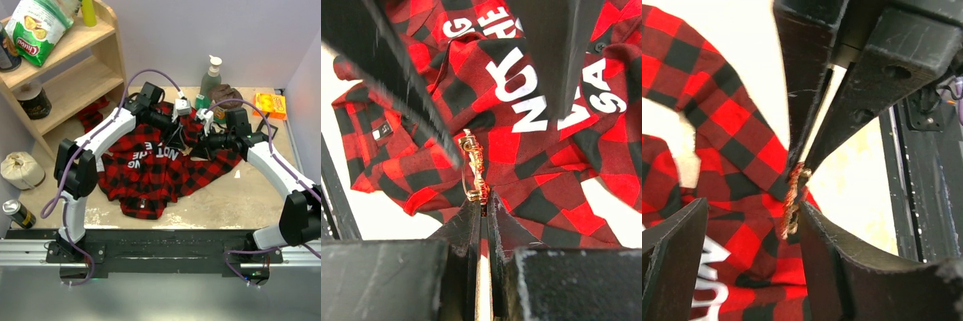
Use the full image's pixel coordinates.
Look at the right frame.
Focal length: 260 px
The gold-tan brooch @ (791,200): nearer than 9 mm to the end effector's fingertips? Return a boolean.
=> false
